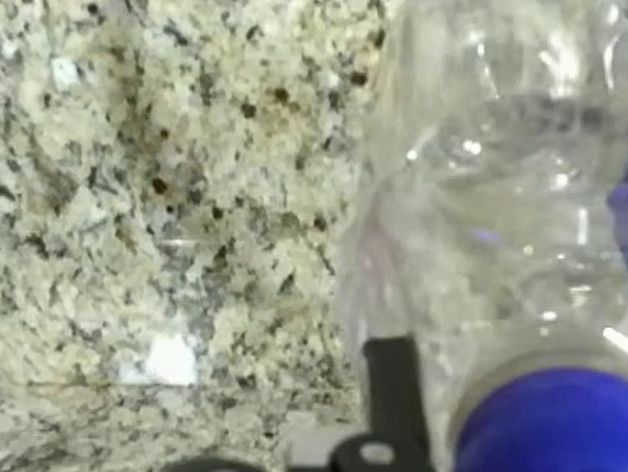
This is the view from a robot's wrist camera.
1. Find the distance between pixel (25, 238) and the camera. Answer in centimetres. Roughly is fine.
36 cm, roughly.
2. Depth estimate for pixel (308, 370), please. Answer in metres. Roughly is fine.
Approximately 0.38 m.
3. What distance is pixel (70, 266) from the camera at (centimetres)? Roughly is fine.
Around 37 cm.
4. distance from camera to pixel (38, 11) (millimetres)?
Roughly 327 mm from the viewpoint.
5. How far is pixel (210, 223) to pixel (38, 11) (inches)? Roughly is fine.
3 in
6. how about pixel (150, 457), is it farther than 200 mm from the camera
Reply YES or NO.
YES
